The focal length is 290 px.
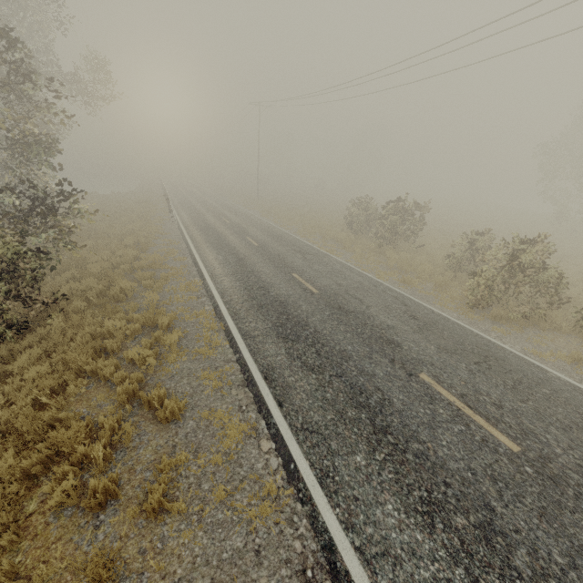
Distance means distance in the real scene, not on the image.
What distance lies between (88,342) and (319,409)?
632cm

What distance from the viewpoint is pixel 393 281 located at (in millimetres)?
13734

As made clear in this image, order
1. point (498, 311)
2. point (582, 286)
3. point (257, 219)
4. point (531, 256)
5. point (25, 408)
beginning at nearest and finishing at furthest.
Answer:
point (25, 408) < point (531, 256) < point (498, 311) < point (582, 286) < point (257, 219)

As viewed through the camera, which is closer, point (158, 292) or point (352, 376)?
point (352, 376)

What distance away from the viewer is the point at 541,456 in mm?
5090

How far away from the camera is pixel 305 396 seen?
6230 mm

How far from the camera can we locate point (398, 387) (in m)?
6.55

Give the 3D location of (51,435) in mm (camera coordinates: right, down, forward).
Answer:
(-3873, 2330, 4703)

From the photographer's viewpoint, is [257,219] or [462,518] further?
[257,219]

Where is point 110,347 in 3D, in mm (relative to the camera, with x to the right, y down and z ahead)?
(-4657, 1443, 7508)

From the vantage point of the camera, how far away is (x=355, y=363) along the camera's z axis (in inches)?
288

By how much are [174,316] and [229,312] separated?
67.0 inches

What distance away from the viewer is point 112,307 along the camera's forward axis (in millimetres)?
9984

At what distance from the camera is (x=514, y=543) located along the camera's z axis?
3.87 m

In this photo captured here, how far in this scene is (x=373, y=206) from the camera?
21.8 metres

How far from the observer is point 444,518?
413 centimetres

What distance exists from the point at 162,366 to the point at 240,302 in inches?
147

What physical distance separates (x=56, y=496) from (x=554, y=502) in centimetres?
723

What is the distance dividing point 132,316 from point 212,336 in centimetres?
282

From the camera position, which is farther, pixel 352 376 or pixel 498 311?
pixel 498 311

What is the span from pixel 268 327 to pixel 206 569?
18.6 ft

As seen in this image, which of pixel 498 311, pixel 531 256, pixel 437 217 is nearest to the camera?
pixel 531 256
